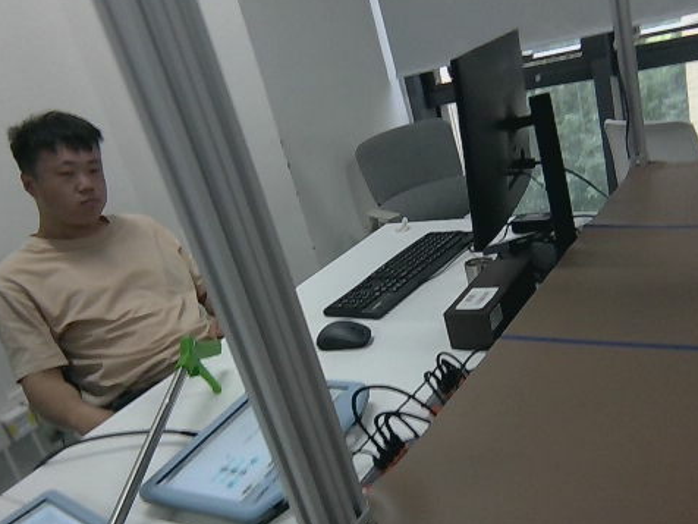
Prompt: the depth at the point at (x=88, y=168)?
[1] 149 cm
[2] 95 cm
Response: 1

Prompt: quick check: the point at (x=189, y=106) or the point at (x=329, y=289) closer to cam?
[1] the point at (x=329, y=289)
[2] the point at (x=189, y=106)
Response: 2

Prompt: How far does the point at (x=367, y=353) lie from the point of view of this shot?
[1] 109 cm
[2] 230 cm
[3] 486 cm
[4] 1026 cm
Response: 1

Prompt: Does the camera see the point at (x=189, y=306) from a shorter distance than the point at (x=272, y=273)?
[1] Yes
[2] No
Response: 2

